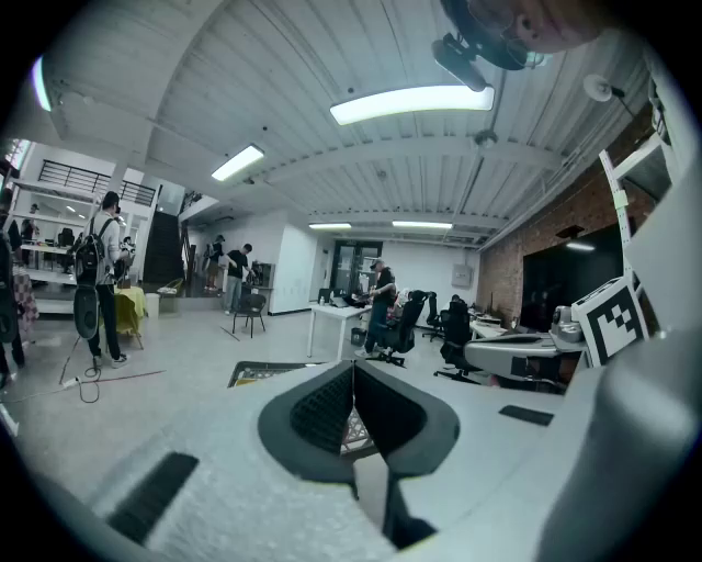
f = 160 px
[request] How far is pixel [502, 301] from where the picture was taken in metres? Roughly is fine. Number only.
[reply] 2.4
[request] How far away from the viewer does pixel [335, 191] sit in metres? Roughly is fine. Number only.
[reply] 3.1
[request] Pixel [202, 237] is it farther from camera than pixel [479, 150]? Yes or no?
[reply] Yes.
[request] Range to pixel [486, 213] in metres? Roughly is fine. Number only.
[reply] 2.6
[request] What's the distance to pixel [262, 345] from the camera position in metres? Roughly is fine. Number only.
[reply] 2.3
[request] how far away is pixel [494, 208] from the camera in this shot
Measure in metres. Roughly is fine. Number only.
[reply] 2.4
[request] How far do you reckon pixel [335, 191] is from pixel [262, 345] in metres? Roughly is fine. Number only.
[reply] 3.1
